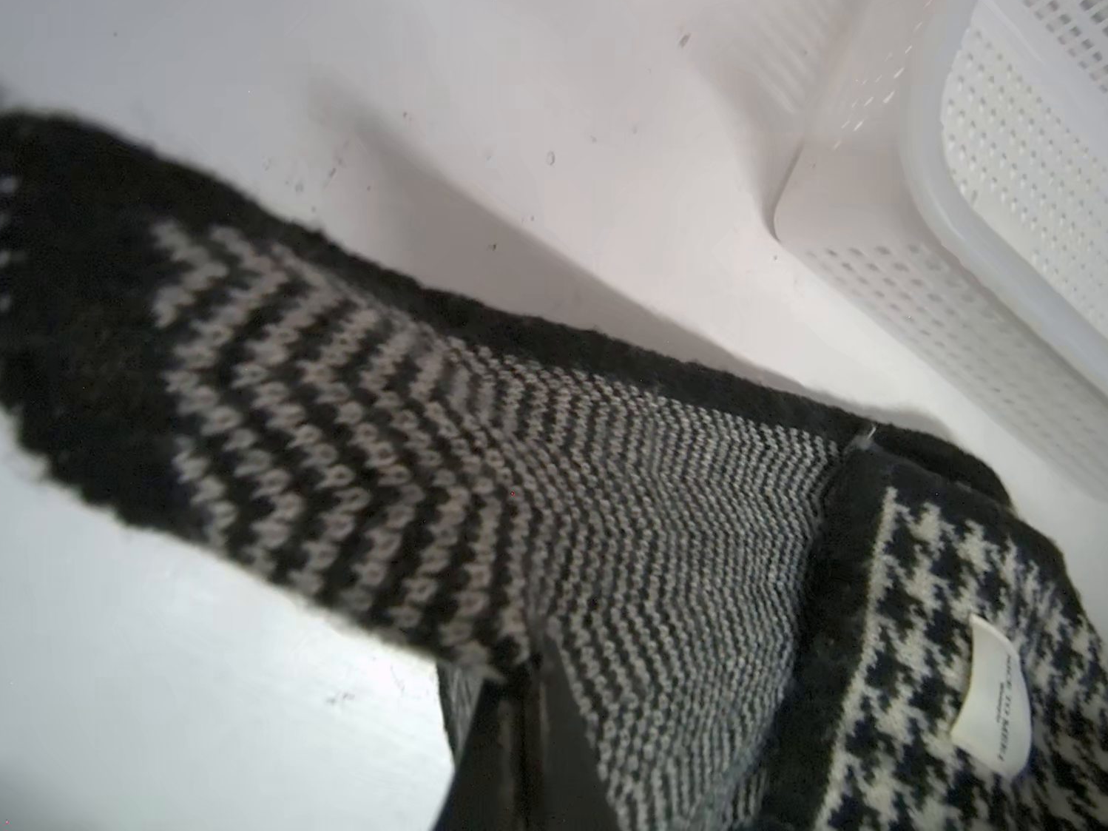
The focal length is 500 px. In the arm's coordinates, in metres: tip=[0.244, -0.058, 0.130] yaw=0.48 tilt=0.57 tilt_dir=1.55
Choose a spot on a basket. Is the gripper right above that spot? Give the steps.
Basket: pixel (1006, 194)
Spot straight below the gripper: (433, 512)
Error right in the picture ≈ 0.335 m
Error up in the picture ≈ 0.156 m
Picture right, in the arm's axes = (cos(yaw), sin(yaw)) = (cos(0.48), sin(0.48)) = (0.887, 0.462)
Picture up, in the arm's axes = (-sin(yaw), cos(yaw)) = (-0.462, 0.887)
Move = error right × picture right + error up × picture up = 0.335 × (0.887, 0.462) + 0.156 × (-0.462, 0.887) = (0.225, 0.293) m
Goal = tip + move = (0.244, -0.058) + (0.225, 0.293) = (0.469, 0.235) m
Distance to move = √(0.225² + 0.293²) = 0.369 m
Lined up (within 0.02 m)? 0.369 ≥ 0.02, so no
